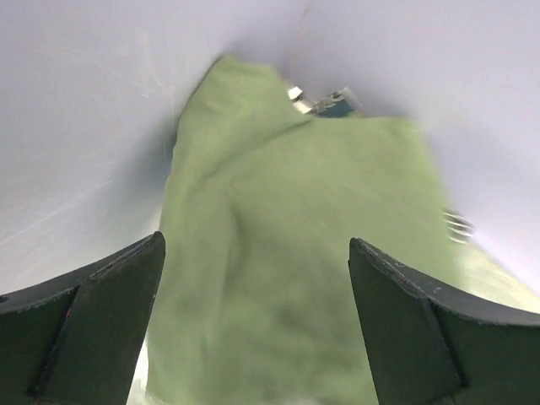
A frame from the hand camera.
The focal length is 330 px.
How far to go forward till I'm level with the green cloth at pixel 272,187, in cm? 8.2 cm.
